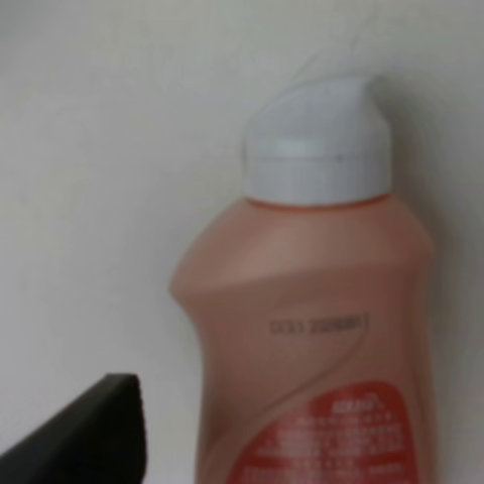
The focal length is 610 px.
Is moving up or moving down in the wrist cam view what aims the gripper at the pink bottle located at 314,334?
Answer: Up.
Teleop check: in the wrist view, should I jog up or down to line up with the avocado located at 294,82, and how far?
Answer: I don't see the avocado anywhere in the frame.
